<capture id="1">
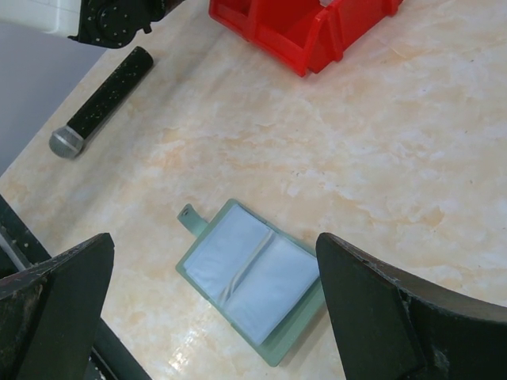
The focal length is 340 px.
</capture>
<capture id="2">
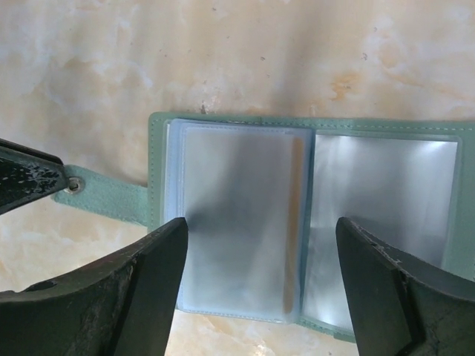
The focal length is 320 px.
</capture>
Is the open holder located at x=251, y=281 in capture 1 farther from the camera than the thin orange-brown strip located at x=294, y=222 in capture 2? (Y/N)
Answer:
Y
